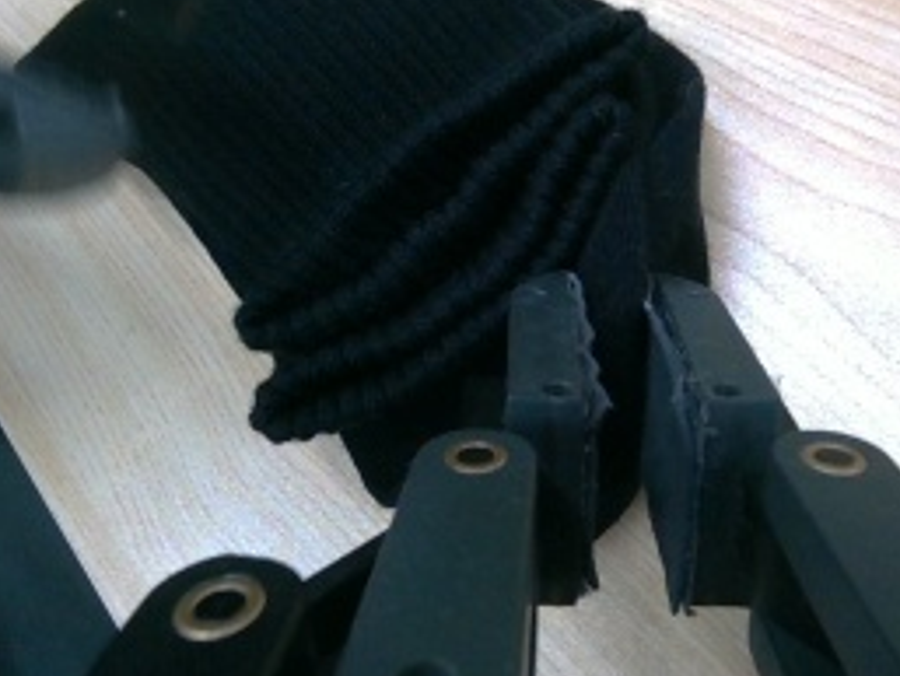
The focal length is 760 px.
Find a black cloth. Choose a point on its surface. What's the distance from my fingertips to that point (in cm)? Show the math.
Where the fingertips would meet: at (601, 331), depth ≈ 11.2 cm
Black cloth: at (421, 120), depth ≈ 12.2 cm
Forward = object depth - fingertip depth = 12.2 - 11.2 = 1.0 cm
Right of the fingertips ≈ -2.8 cm
Down from the fingertips ≈ -3.3 cm
Straight-line distance = sqrt(forward^2 + right^2 + down^2) = sqrt(1.0^2 + (-2.8)^2 + (-3.3)^2) = 4.4 cm
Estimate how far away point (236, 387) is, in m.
0.15
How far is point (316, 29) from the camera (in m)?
0.14
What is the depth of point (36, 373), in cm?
17.0
